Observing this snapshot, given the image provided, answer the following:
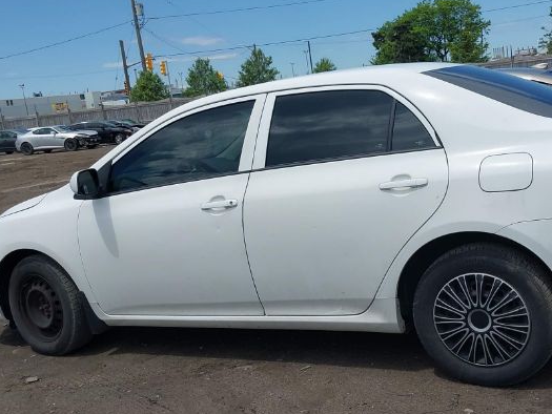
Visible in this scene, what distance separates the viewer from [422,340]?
12.5 feet

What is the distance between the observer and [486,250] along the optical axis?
353 centimetres

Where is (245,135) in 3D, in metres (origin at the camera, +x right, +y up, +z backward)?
(-0.18, 0.43, -4.34)

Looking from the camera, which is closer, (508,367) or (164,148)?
(508,367)

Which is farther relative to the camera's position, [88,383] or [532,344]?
[88,383]

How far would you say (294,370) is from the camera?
435 centimetres

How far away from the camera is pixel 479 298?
356 centimetres

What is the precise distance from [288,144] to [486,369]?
1.68 metres

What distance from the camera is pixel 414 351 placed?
4.38m

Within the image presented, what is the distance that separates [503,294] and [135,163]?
2519mm

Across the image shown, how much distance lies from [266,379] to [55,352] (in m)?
1.75

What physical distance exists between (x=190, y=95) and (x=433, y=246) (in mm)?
73749

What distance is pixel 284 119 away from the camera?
4243 millimetres

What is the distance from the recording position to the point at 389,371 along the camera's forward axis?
4.13 meters

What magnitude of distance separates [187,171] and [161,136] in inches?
13.6

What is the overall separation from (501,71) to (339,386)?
8.06ft

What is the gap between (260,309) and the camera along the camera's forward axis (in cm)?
427

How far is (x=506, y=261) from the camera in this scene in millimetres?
3476

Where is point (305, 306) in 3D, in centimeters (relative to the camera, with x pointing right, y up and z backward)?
(17, -58, -411)

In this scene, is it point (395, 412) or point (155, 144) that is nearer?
point (395, 412)

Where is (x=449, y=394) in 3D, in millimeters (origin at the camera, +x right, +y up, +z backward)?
(922, -999, -3706)

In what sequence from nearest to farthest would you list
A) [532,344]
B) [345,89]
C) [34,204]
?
[532,344] → [345,89] → [34,204]

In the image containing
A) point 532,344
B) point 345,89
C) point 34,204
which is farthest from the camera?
point 34,204
